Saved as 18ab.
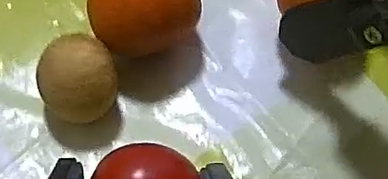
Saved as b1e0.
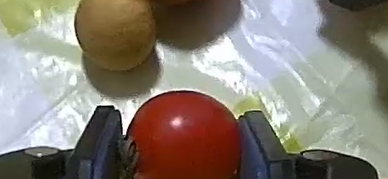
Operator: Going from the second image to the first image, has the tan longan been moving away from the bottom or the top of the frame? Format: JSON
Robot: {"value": "the top"}
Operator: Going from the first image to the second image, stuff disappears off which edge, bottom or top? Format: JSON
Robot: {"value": "top"}
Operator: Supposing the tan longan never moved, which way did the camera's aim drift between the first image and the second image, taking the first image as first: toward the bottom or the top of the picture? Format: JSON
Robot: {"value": "the bottom"}
